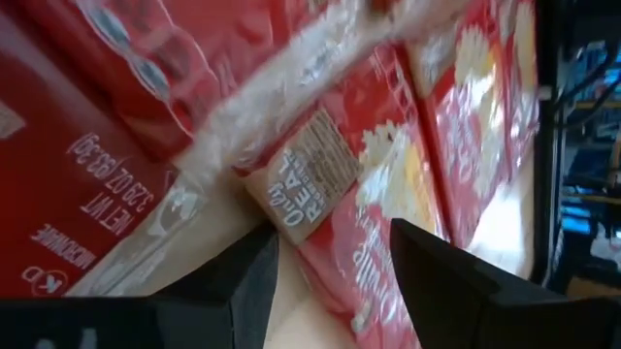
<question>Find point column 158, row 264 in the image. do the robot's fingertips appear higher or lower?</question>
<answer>In the image, the robot's fingertips appear higher than point column 158, row 264.</answer>
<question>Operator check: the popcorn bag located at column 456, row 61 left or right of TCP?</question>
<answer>With respect to the fingers, the popcorn bag located at column 456, row 61 is located on the right.</answer>
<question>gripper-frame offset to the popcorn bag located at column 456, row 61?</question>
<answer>Using the gripper's own axes, the move from the fingertips to the popcorn bag located at column 456, row 61 is 3.0 in right, 2.1 in up and 3.9 in forward.</answer>
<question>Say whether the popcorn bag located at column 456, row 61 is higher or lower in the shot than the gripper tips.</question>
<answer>The popcorn bag located at column 456, row 61 is higher in the shot.</answer>
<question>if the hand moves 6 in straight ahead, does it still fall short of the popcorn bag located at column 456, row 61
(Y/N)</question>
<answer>N.</answer>
